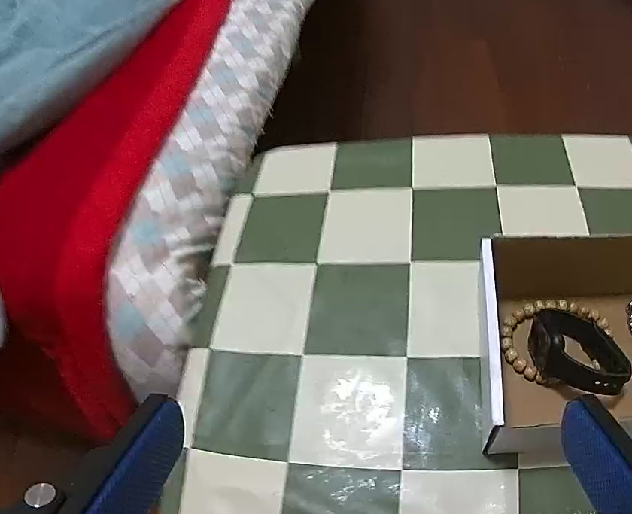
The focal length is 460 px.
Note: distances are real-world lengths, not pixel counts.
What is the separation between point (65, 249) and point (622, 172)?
536mm

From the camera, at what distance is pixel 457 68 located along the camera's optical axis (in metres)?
1.250

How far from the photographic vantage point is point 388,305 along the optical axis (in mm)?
348

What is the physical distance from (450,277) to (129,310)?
27.8 centimetres

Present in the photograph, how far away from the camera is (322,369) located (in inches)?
12.98

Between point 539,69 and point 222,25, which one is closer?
point 222,25

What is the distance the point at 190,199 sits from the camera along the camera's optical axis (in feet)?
1.551

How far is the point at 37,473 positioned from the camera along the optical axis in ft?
2.633

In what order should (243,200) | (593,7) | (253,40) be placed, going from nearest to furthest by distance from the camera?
(243,200) → (253,40) → (593,7)

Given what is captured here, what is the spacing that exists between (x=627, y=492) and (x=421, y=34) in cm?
159.7

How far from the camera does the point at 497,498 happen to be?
24.7 cm

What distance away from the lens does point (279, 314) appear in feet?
1.196

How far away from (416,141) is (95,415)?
46.3 cm

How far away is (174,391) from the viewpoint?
0.415m

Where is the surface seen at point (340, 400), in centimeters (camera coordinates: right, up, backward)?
(1.6, -10.0, -31.3)

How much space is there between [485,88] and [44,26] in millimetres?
1090

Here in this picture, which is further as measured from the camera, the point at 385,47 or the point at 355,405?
the point at 385,47

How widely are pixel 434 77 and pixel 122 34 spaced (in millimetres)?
928

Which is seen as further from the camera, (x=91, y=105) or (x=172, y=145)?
(x=91, y=105)

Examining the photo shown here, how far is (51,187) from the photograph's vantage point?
0.457 m

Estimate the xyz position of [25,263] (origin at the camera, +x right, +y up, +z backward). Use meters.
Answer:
(-0.293, -0.005, -0.398)

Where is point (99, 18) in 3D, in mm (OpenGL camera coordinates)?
(-345, 365, -592)

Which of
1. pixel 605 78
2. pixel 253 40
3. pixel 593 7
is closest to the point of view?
pixel 253 40
